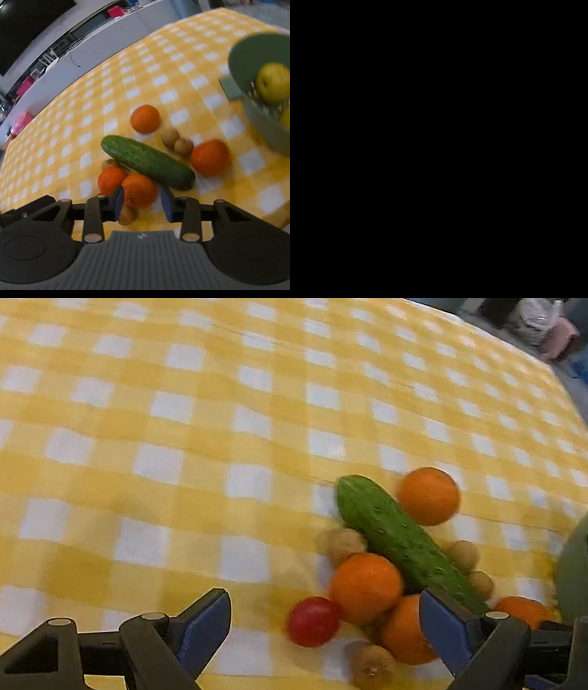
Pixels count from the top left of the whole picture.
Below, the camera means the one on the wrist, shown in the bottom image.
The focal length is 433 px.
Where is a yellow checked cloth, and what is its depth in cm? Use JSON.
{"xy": [93, 386], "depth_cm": 27.1}
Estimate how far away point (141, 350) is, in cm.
30.9
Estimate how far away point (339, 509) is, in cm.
28.0
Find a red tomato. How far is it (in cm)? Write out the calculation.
Position in the image: (314, 621)
Edges: (303, 646), (324, 597)
Apparent span = √((324 - 303)² + (646 - 597)²) = 53 px
Physical span ≈ 3.0 cm
Distance from the camera = focal length × physical span / apparent span = 433 × 3.0 / 53 = 24.5 cm
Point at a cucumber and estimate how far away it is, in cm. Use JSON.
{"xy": [404, 551], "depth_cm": 26.2}
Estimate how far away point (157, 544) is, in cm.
23.1
